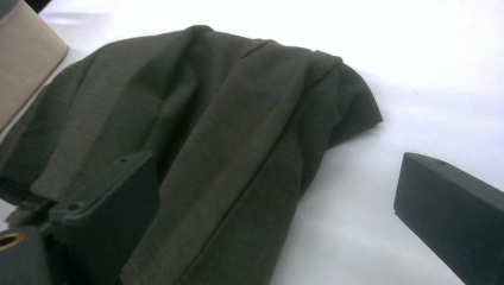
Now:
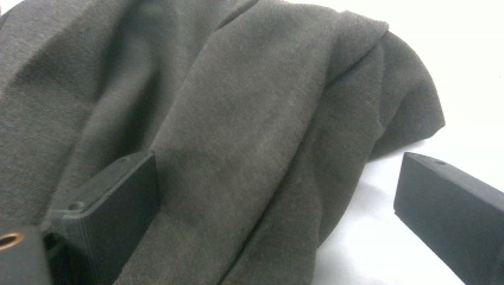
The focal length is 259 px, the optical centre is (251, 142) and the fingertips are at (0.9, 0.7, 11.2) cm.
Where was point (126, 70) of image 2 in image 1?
[182, 84]
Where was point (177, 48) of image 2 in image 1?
[213, 72]
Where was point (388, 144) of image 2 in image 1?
[345, 131]
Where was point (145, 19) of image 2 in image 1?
[194, 55]
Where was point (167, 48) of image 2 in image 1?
[205, 72]
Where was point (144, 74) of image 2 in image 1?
[192, 86]
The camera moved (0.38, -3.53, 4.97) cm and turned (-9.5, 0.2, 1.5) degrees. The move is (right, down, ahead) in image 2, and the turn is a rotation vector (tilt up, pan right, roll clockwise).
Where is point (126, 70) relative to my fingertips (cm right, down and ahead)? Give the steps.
Same point in image 1: (182, 84)
Lens distortion: small
Without the rotation = (182, 84) rotated by (9.5, -0.2, -1.5) degrees = (175, 39)
Disparity in x = 175 − 126 = 49 px
Pixels from centre = 175 − 251 = -76 px
Depth = (focal length × move right − pixels from centre × move ahead) ÷ disparity = (259 × 0.38 − (-76) × 4.97) ÷ 49 = (98.42 − (-377.72)) ÷ 49 = 476.14 ÷ 49 = 9.7 cm
Right of the camera = (x − centre x) × depth ÷ focal length = (126 − 251) × 9.7 ÷ 259 = -4.7 cm
Down from the camera = (y − centre y) × depth ÷ focal length = (70 − 142) × 9.7 ÷ 259 = -2.7 cm
Offset = (right, down, depth) − fingertips = (-4.7, -2.7, 9.7) − (0.9, 0.7, 11.2) = (-5.6, -3.4, -1.5) cm
Between the fingers? no
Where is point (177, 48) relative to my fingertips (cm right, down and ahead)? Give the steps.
Same point in image 1: (213, 72)
Lens distortion: small
Without the rotation = (213, 72) rotated by (9.5, -0.2, -1.5) degrees = (207, 24)
Disparity in x = 207 − 177 = 30 px
Pixels from centre = 207 − 251 = -44 px
Depth = (focal length × move right − pixels from centre × move ahead) ÷ disparity = (259 × 0.38 − (-44) × 4.97) ÷ 30 = (98.42 − (-218.68)) ÷ 30 = 317.1 ÷ 30 = 10.6 cm
Right of the camera = (x − centre x) × depth ÷ focal length = (177 − 251) × 10.6 ÷ 259 = -3.0 cm
Down from the camera = (y − centre y) × depth ÷ focal length = (48 − 142) × 10.6 ÷ 259 = -3.8 cm
Offset = (right, down, depth) − fingertips = (-3.0, -3.8, 10.6) − (0.9, 0.7, 11.2) = (-3.9, -4.5, -0.6) cm
Between the fingers? no
